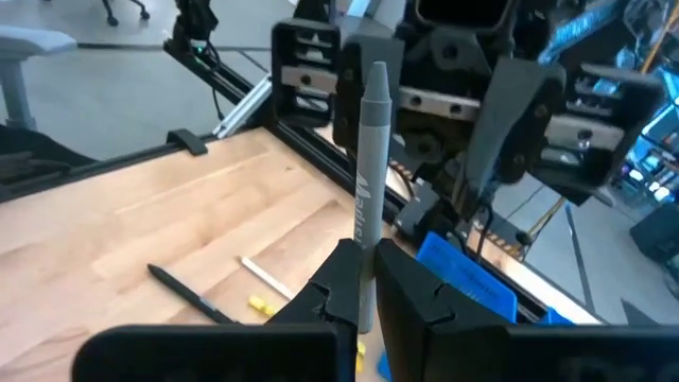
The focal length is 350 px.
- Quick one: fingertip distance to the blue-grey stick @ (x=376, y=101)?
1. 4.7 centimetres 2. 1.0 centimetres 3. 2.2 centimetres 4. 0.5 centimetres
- 1
